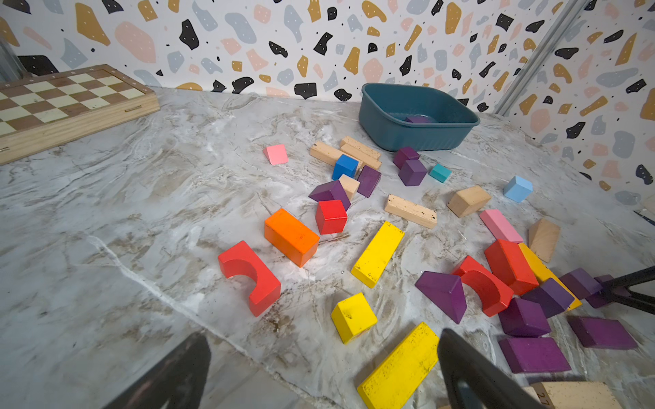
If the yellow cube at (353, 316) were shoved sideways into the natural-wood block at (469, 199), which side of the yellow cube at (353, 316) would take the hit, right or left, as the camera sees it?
Right
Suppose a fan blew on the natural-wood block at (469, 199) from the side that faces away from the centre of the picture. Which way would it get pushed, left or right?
Left
